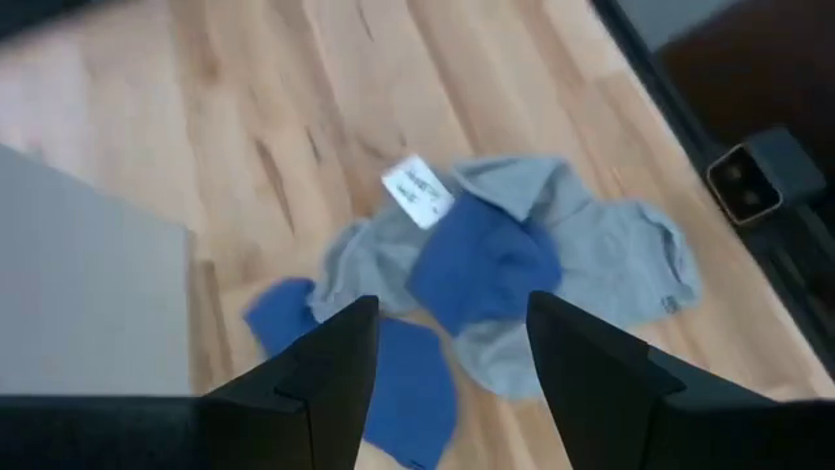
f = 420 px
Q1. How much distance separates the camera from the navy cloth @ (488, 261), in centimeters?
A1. 27.4 centimeters

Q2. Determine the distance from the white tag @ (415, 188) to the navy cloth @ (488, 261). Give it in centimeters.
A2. 7.9 centimeters

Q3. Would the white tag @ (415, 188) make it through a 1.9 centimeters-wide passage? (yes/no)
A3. No

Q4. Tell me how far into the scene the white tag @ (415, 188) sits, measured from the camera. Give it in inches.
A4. 12.2 inches

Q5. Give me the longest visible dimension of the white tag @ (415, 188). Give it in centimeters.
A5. 5.2 centimeters

